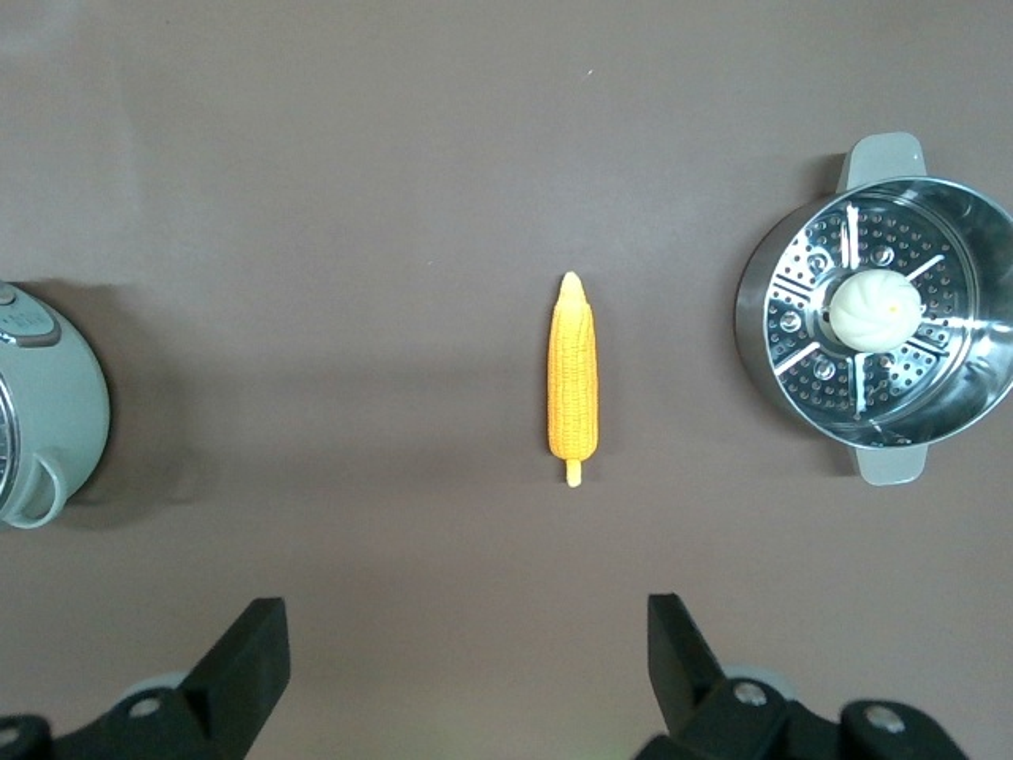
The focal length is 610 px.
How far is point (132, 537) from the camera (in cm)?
66.7
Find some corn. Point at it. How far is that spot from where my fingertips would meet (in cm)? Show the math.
Where the fingertips would meet: at (470, 605), depth ~ 16.4 cm
Corn: at (572, 339), depth ~ 58.6 cm
Forward = object depth - fingertip depth = 58.6 - 16.4 = 42.2 cm
Right of the fingertips ~ 7.0 cm
Down from the fingertips ~ -10.1 cm
Total distance = sqrt(forward**2 + right**2 + down**2) = sqrt(42.2**2 + 7.0**2 + (-10.1)**2) = 44.0 cm
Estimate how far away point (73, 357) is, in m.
0.576
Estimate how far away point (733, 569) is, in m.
0.647
